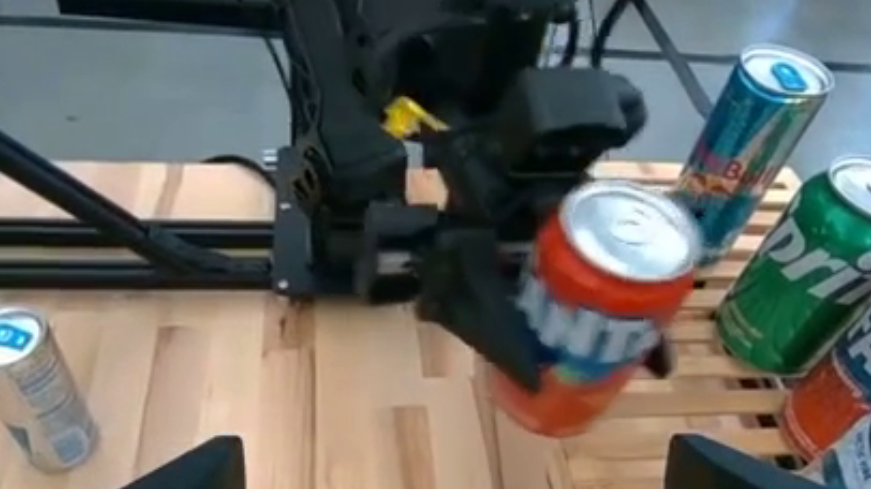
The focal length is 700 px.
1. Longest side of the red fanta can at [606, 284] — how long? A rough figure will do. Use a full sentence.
The maximum extent of the red fanta can at [606, 284] is roughly 5 inches.
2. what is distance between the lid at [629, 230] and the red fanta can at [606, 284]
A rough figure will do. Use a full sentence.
The lid at [629, 230] and the red fanta can at [606, 284] sit about 1 inch from each other.
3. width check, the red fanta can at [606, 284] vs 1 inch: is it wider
yes
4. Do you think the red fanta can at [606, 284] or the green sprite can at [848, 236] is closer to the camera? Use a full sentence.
Checking the red fanta can at [606, 284] against the green sprite can at [848, 236], the one with less depth is the red fanta can.
